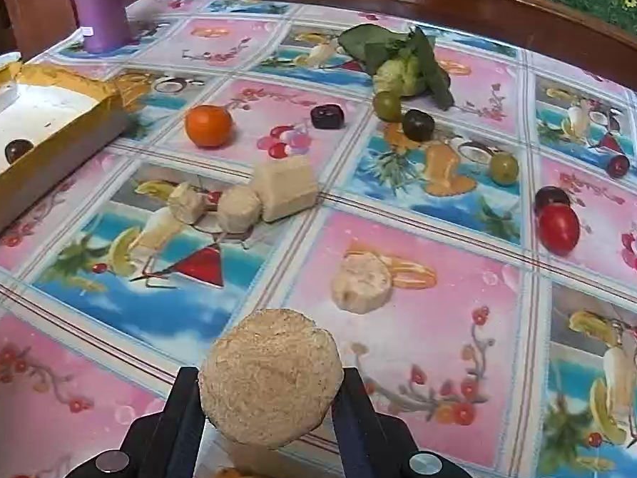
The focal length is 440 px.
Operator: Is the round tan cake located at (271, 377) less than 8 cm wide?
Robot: Yes
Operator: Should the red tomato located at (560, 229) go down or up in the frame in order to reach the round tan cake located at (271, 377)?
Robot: down
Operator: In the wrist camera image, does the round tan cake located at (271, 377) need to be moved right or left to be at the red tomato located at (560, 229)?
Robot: right
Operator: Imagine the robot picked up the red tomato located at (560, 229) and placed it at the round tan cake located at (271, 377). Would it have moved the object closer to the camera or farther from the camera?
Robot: closer
